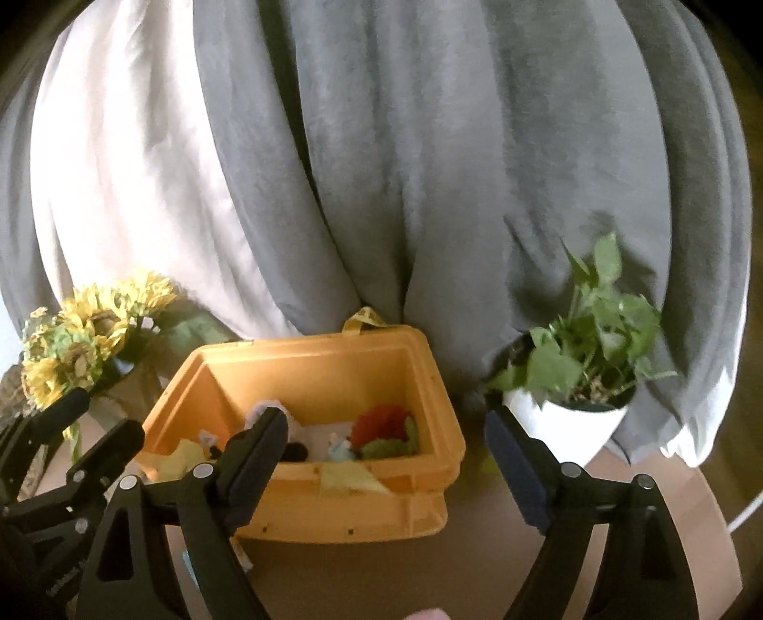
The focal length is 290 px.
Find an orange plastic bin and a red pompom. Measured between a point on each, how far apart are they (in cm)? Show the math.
Orange plastic bin: pixel (327, 379), depth ≈ 35.3 cm
Red pompom: pixel (385, 420), depth ≈ 30.8 cm
Gap across the image ≈ 8.1 cm
Depth gap = 35.3 - 30.8 = 4.5 cm
Total distance = √(gap across the image² + depth gap²) = √(8.1² + 4.5²) = 9.3 cm
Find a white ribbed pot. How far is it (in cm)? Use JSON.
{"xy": [573, 436], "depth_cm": 20.6}
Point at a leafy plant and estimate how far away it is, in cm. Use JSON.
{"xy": [610, 324], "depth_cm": 17.5}
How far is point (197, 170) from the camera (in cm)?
29.9
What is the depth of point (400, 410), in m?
0.323
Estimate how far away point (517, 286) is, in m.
0.372
